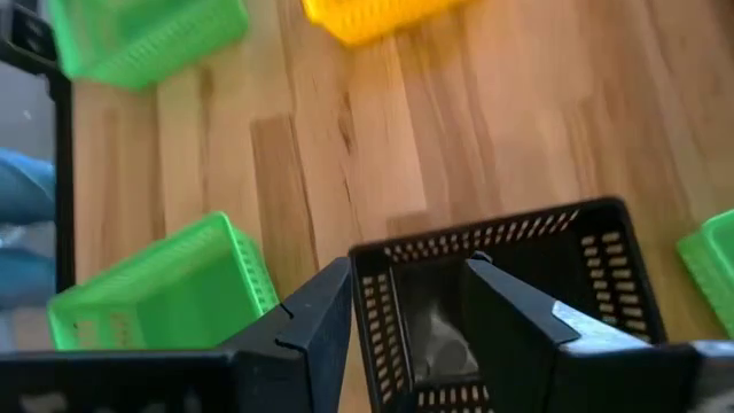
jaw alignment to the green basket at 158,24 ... 17.4 centimetres to the left; 8.8 centimetres up
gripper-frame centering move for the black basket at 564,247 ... 11.7 centimetres to the right; 5.5 centimetres down
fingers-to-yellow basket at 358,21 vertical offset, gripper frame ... 8.8 centimetres up
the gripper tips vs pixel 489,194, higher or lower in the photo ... lower
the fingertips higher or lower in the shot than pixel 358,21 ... lower
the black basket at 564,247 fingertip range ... 18.1 centimetres
